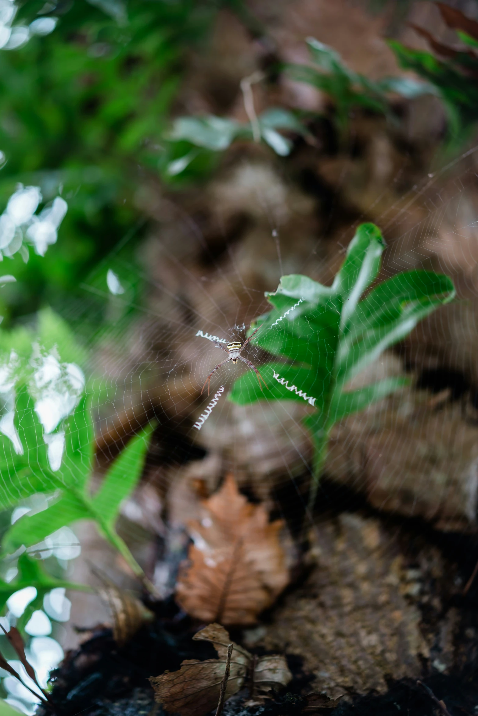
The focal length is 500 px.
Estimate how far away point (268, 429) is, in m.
0.361
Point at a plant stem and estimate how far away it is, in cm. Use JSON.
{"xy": [115, 540], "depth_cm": 27.3}
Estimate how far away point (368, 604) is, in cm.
25.2
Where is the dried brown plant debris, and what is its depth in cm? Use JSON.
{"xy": [232, 560], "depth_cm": 25.5}
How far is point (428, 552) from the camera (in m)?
0.262
